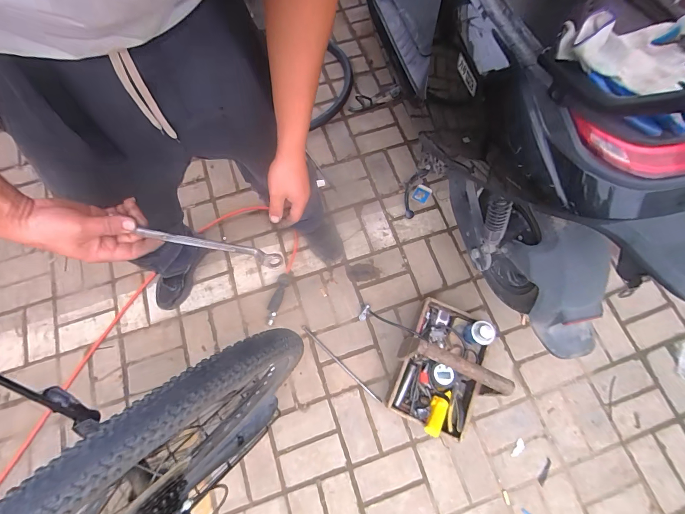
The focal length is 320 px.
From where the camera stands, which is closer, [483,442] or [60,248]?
[60,248]

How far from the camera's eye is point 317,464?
948mm

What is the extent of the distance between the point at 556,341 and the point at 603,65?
590mm

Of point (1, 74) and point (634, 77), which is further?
point (634, 77)

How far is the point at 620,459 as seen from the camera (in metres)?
0.939

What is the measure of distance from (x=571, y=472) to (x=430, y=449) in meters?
0.402

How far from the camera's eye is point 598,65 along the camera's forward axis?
1.413ft

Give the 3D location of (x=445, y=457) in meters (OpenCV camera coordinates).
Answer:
(0.301, 0.588, 0.950)

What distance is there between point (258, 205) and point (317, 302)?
0.431m

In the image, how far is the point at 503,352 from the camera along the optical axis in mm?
1060

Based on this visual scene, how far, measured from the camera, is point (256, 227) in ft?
3.905

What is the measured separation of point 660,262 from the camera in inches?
18.79

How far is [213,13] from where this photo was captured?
0.417 metres

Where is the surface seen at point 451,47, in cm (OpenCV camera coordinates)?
(31.4, -60.3, 93.1)

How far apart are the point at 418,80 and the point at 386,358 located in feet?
2.788

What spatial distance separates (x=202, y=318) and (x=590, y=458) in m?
1.247

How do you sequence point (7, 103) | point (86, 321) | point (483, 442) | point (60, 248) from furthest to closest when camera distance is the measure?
1. point (86, 321)
2. point (483, 442)
3. point (7, 103)
4. point (60, 248)

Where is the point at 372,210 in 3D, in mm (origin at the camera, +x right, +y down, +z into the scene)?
(112, -173, 1214)

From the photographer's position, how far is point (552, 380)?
1011 mm

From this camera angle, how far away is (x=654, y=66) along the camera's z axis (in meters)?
0.431

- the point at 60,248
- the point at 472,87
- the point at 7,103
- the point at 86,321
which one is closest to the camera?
the point at 60,248

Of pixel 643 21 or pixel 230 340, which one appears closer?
pixel 643 21

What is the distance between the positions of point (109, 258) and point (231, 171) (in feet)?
2.986
